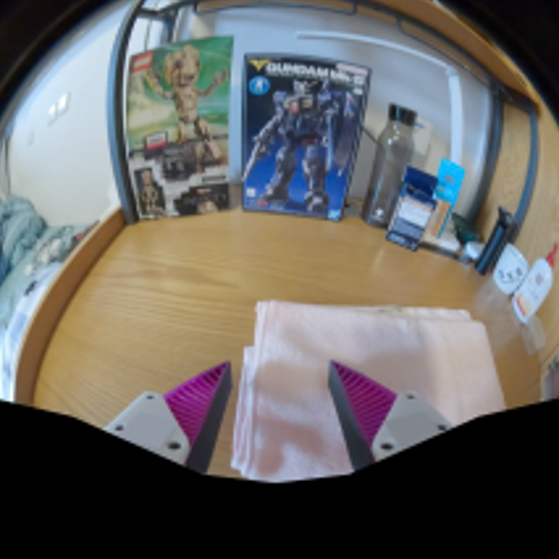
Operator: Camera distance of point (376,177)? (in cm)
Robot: About 37.7 cm from the camera.
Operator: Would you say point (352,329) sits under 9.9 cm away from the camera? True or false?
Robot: false
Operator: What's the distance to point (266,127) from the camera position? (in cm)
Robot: 30.7 cm from the camera.
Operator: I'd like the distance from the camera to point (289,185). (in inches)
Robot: 15.1 in or so.
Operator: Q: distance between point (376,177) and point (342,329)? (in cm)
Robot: Roughly 30.4 cm in a straight line.
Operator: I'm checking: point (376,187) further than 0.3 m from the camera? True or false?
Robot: true
